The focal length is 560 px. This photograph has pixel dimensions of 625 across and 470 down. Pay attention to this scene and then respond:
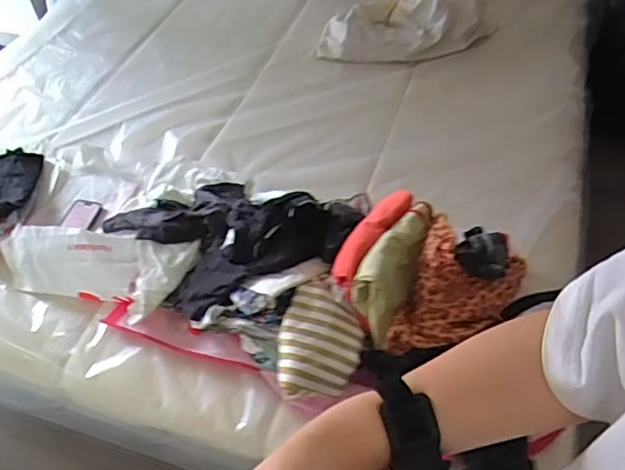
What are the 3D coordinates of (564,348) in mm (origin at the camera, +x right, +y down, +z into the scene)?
(168, 76, 380)

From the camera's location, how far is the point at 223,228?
1126mm

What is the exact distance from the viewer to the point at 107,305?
1.128 m

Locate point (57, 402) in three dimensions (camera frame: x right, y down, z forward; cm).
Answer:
(-53.0, 34.7, 114.2)

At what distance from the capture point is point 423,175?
55.53 inches

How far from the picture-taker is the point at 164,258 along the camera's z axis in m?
1.082

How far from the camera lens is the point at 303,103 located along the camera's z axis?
1.562 metres

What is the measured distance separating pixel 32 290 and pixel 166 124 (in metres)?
0.647

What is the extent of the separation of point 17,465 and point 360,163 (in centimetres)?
114.4

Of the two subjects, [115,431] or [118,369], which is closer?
[118,369]

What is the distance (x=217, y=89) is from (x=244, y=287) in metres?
0.855

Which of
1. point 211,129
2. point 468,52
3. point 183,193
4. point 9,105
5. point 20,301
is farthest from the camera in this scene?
point 468,52

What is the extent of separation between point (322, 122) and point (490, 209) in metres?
0.509

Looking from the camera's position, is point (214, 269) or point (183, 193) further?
point (183, 193)

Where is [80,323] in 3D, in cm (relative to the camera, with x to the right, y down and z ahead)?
(-47.3, 18.0, 111.8)

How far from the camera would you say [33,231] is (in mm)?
1138

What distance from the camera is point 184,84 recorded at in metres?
1.649

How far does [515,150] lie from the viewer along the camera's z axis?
1467 millimetres

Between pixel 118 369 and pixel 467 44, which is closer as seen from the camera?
pixel 118 369

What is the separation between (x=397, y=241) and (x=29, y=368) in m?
0.773

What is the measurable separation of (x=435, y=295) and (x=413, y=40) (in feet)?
3.407

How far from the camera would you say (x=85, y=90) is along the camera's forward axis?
5.452ft

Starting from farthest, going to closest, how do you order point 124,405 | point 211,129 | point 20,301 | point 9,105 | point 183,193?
point 9,105 > point 211,129 > point 183,193 > point 20,301 > point 124,405
